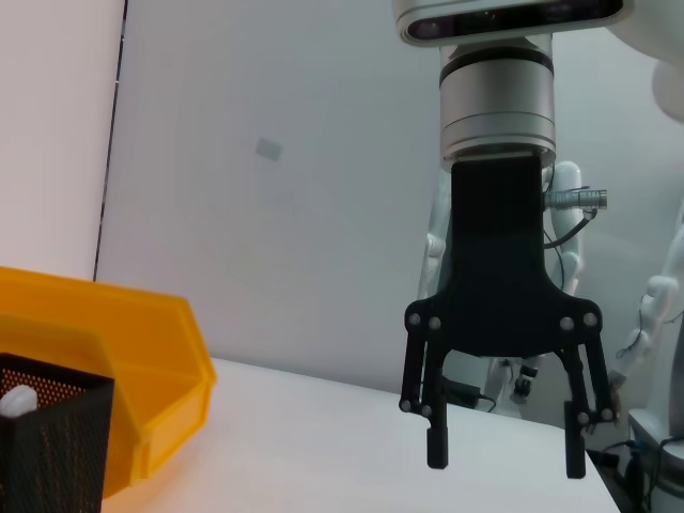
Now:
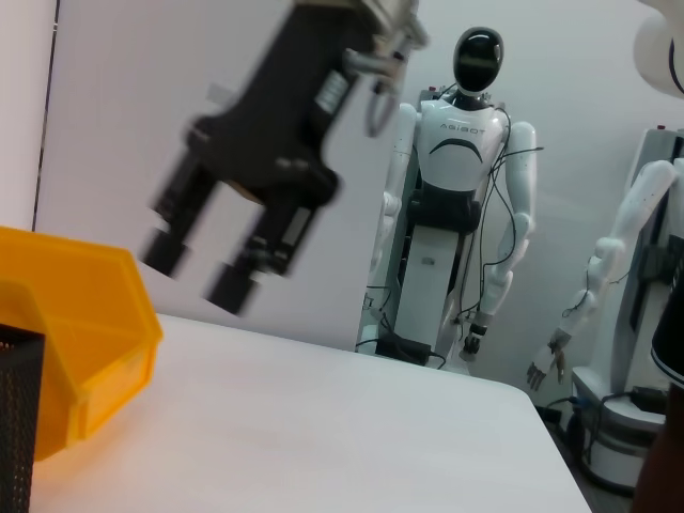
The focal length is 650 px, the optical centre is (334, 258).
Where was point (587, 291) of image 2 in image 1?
[640, 331]
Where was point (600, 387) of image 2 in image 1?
[658, 430]
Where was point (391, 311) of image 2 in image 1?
hidden
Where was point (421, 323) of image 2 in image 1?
[469, 365]
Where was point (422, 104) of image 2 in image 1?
hidden
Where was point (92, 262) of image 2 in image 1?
[152, 310]
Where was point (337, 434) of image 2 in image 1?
[385, 476]
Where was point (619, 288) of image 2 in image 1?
[674, 327]
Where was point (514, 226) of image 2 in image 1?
[562, 265]
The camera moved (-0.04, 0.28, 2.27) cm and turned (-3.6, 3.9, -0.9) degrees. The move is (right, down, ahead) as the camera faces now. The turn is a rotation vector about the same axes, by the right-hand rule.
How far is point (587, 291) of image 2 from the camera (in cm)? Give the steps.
In image 1: (640, 331)
Lens distortion: small
Without the rotation = (640, 331) rotated by (3.6, -3.9, 0.9) degrees = (585, 293)
Shift in x = 585 - 587 = -2 px, too small to triangulate
Estimated depth: about 236.6 cm
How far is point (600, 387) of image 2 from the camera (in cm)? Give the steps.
In image 1: (658, 430)
Lens distortion: small
Without the rotation = (658, 430) rotated by (3.6, -3.9, 0.9) degrees = (598, 387)
Shift in x = 598 - 600 = -2 px, too small to triangulate
Estimated depth: about 258.9 cm
